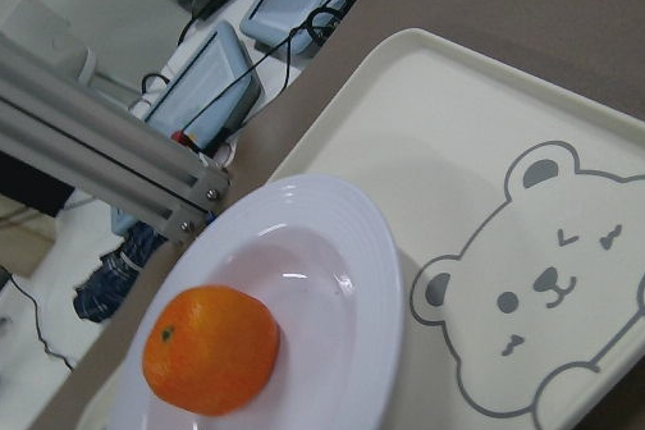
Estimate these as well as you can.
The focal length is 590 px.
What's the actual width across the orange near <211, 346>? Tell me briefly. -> Approximately 0.067 m.
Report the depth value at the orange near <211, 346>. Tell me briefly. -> Estimated at 0.301 m.
